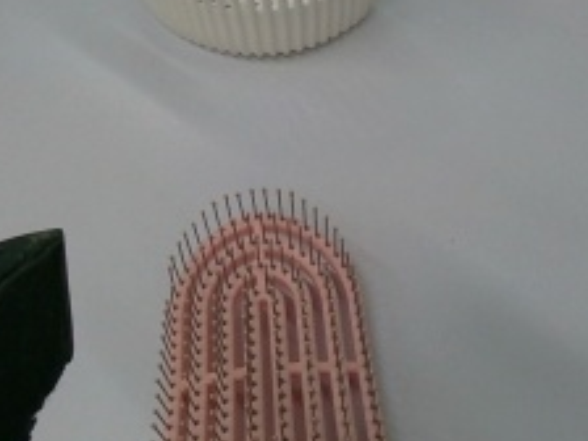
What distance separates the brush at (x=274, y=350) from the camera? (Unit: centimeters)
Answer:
Around 19.5 centimeters
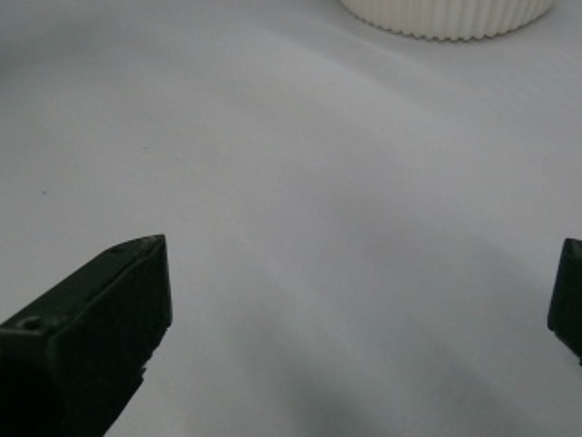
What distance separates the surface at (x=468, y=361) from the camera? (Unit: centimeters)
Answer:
Around 11.8 centimeters
